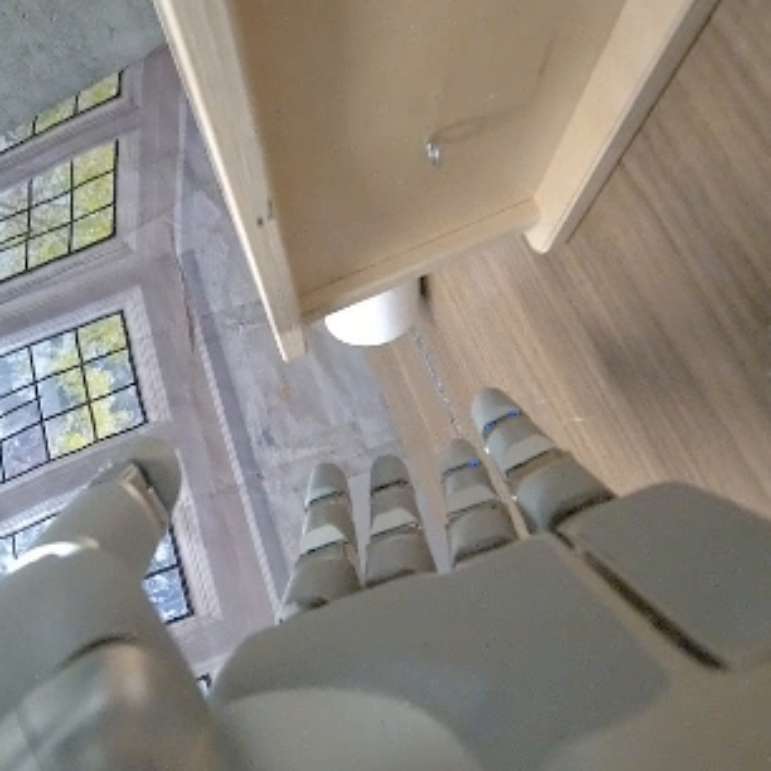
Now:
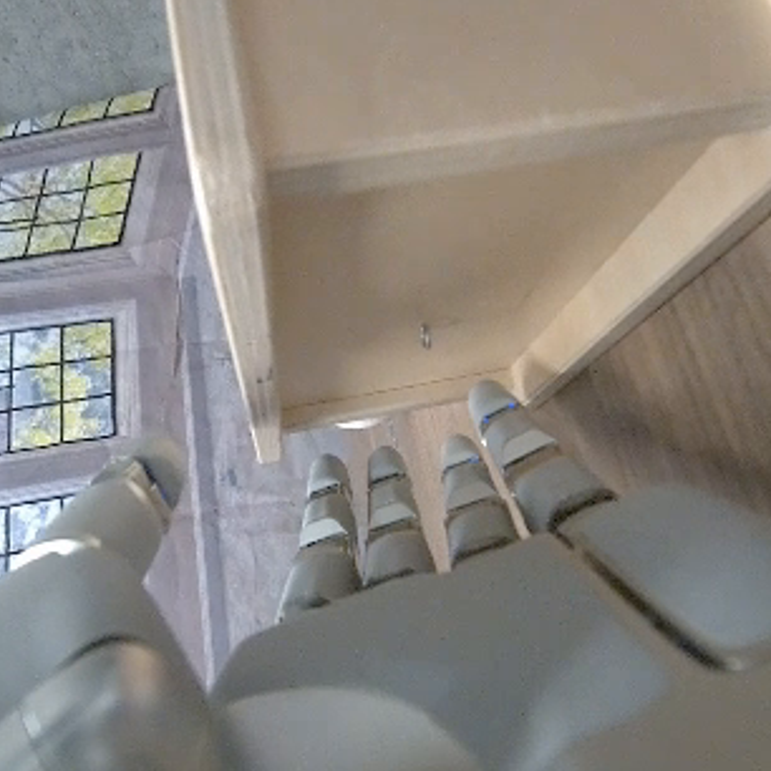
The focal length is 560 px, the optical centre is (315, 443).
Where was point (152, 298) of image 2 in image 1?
[155, 280]
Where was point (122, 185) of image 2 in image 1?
[105, 177]
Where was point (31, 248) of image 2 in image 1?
[31, 260]
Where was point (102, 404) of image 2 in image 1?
[128, 395]
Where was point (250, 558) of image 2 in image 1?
[300, 513]
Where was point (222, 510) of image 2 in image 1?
[264, 472]
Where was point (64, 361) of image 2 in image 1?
[83, 362]
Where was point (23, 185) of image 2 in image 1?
[12, 201]
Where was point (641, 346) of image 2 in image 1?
[680, 97]
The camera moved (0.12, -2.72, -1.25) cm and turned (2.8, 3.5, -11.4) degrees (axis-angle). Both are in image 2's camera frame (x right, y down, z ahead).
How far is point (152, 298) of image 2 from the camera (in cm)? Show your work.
In image 1: (155, 280)
Lens distortion: small, but non-square pixels can throw off triangulation
Depth ≈ 80.0 cm
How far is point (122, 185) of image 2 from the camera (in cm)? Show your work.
In image 1: (105, 177)
Lens distortion: small, but non-square pixels can throw off triangulation
Depth ≈ 87.6 cm
